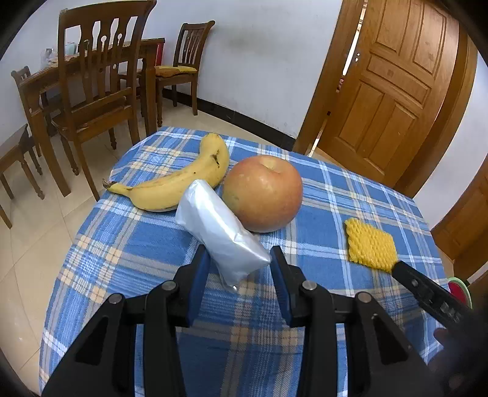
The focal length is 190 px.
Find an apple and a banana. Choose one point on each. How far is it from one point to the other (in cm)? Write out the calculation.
Apple: pixel (263, 188), depth ≈ 13.3 cm
Banana: pixel (160, 194), depth ≈ 15.0 cm
Offset in the image plane ≈ 8.5 cm
Depth offset = 15.0 - 13.3 = 1.7 cm
Distance = √(offset in the image plane² + depth offset²) = √(8.5² + 1.7²) = 8.7 cm
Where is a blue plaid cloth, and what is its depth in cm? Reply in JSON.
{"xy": [239, 347], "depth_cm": 10.2}
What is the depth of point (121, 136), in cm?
119.8
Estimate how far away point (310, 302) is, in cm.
6.8
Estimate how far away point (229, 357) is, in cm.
9.6
